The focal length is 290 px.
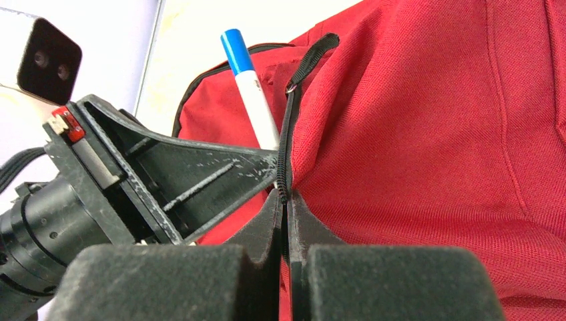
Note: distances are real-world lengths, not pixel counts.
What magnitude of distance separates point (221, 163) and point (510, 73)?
0.190m

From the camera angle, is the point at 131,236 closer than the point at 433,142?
Yes

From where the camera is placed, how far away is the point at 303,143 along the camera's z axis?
0.469 ft

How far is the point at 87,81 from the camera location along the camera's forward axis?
60.9 centimetres

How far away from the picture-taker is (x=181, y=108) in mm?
332

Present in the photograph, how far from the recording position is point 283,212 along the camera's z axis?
0.112 meters

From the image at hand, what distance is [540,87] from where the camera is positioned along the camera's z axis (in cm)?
17.8

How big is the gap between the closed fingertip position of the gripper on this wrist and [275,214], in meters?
0.043

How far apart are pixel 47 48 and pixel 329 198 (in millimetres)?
188

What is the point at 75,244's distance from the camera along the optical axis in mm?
153

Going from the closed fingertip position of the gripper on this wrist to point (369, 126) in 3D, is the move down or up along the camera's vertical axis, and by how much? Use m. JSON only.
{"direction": "up", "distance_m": 0.038}

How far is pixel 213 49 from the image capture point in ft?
1.677

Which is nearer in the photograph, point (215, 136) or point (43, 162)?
point (215, 136)

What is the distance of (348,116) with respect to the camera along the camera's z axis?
16.9 centimetres

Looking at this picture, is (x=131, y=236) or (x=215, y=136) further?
(x=215, y=136)

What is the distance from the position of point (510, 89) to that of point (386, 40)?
0.087m

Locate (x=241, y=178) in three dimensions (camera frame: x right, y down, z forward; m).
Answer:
(-0.028, 0.008, 0.174)

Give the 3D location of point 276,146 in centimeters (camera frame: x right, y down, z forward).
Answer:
(-0.7, -1.2, 18.2)

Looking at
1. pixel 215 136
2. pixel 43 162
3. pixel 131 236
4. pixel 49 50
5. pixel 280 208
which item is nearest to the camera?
pixel 280 208

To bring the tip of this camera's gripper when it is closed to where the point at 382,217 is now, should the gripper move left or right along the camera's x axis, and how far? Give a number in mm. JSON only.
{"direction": "right", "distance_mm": 61}

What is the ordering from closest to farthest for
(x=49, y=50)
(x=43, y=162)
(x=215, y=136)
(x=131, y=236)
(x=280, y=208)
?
(x=280, y=208) < (x=131, y=236) < (x=49, y=50) < (x=215, y=136) < (x=43, y=162)

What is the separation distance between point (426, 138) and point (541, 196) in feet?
0.244

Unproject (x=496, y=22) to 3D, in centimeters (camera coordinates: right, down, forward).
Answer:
(13.4, -9.2, 18.4)

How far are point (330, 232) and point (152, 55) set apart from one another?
68.0 cm

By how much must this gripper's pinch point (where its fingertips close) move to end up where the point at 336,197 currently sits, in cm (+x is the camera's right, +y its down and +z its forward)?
(3.2, 0.5, 3.3)

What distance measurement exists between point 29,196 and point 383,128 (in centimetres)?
20.5

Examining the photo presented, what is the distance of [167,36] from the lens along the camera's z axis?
1.992 ft
